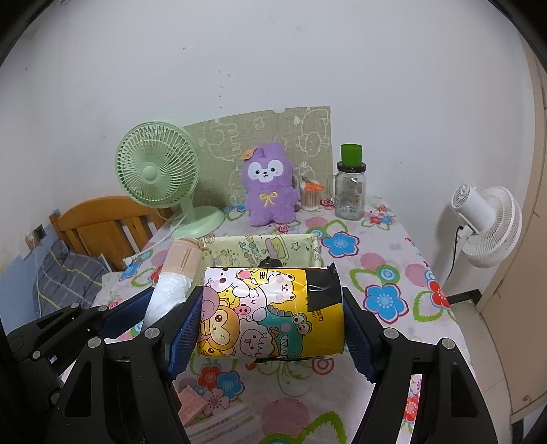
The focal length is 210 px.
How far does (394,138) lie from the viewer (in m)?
0.532

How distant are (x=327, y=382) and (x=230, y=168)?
59.7cm

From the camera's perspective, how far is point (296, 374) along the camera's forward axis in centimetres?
22.4

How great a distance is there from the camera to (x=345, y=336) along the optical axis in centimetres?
8.7

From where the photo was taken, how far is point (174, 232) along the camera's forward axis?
1.849 feet

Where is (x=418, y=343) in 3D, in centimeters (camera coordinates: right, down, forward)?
(6.1, 4.9, 6.3)

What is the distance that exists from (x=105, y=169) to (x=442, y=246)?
1.430m

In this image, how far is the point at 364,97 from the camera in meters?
0.487

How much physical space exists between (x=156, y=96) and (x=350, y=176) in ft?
2.032

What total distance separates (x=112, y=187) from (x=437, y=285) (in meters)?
1.061

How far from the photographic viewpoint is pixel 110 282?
577 millimetres

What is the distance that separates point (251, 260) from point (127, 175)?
14.13 inches

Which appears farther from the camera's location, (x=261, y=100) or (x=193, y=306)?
(x=261, y=100)

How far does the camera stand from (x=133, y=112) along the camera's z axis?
0.537 meters

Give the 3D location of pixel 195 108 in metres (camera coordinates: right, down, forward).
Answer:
(-0.229, -0.342, 0.540)

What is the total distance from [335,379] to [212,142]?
640mm

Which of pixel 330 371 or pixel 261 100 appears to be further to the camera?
pixel 261 100

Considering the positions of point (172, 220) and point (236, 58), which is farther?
point (172, 220)

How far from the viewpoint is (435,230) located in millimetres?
664

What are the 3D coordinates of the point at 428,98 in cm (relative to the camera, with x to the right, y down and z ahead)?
(47.8, -39.2, 44.4)

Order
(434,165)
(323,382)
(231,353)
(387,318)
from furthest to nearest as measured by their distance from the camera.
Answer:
1. (434,165)
2. (387,318)
3. (323,382)
4. (231,353)

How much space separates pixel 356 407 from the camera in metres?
0.166

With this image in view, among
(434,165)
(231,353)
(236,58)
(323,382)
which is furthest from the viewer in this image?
(434,165)
